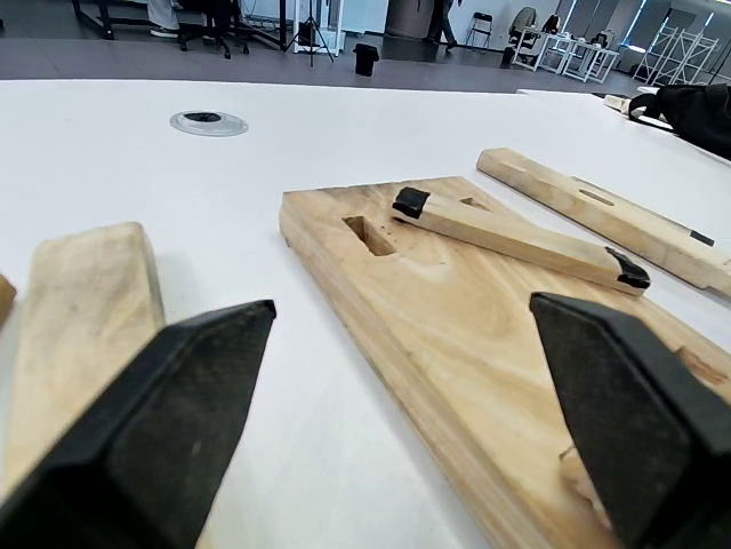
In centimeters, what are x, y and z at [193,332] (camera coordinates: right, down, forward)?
(-3.6, 0.8, 6.5)

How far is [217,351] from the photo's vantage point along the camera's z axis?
2.72 inches

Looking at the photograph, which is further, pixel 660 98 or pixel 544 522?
pixel 660 98

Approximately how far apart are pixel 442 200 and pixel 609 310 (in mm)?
155

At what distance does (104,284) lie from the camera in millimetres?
136

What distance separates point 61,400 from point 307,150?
288mm

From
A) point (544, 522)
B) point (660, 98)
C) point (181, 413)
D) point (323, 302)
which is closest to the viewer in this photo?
point (181, 413)

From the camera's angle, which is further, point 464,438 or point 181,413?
point 464,438

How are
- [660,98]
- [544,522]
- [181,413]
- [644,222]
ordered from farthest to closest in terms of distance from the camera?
[660,98] > [644,222] > [544,522] > [181,413]

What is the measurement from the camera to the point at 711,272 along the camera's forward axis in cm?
25.5

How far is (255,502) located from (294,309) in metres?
0.089

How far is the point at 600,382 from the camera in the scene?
0.214 feet

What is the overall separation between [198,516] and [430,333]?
0.319ft

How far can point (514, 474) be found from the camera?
104 mm

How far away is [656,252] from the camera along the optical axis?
0.279m

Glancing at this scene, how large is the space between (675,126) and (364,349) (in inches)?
36.81

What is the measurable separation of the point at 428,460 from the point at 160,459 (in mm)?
100

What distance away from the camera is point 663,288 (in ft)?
0.842

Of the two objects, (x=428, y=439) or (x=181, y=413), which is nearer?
(x=181, y=413)

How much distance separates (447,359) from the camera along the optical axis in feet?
0.432

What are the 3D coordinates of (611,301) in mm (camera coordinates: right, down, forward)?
(130, 5, 196)

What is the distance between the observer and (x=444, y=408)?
0.388 feet

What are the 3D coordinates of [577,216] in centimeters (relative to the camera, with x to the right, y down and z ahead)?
(17.6, -6.8, 31.2)
